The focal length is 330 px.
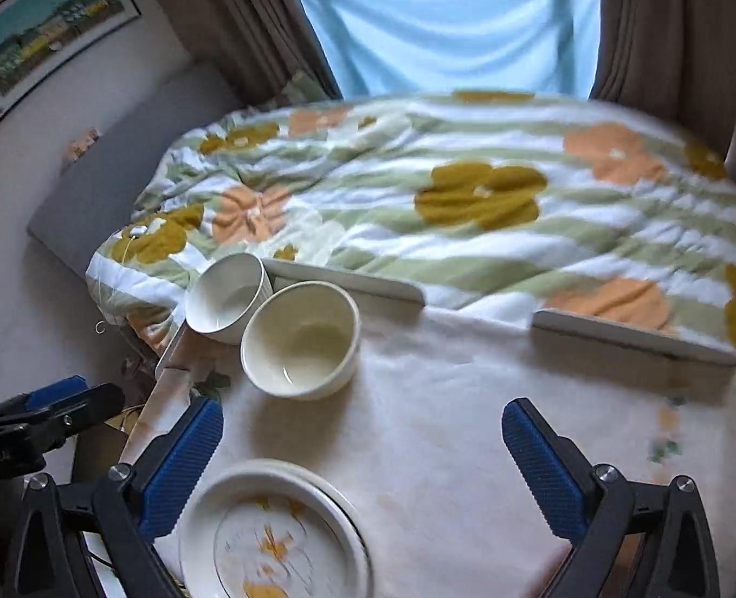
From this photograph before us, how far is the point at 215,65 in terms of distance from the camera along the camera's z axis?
1125 mm

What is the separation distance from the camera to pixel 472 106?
2.589 ft

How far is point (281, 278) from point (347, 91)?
1250mm

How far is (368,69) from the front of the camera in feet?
3.77

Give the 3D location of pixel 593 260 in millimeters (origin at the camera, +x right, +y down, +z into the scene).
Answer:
(384, -67, 469)

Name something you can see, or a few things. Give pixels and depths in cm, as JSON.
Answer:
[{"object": "cream bowl", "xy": [300, 341], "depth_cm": 32.4}, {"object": "cloth", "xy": [441, 398], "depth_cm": 26.3}, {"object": "plates", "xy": [273, 550], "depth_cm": 20.9}]

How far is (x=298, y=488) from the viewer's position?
0.724ft

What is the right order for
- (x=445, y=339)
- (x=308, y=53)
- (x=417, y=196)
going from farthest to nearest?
(x=308, y=53)
(x=417, y=196)
(x=445, y=339)

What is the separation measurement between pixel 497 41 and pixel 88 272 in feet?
5.17

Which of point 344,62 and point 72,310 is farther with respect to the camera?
point 344,62

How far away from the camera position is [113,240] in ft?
2.46

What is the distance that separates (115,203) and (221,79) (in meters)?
0.77

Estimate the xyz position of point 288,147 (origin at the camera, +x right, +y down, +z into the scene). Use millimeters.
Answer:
(-229, -442, 878)

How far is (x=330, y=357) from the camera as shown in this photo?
30.9cm

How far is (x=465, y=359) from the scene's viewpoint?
10.79 inches

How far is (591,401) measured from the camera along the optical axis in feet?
0.71

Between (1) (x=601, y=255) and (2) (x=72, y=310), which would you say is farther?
(2) (x=72, y=310)

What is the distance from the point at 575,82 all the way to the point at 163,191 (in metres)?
1.47
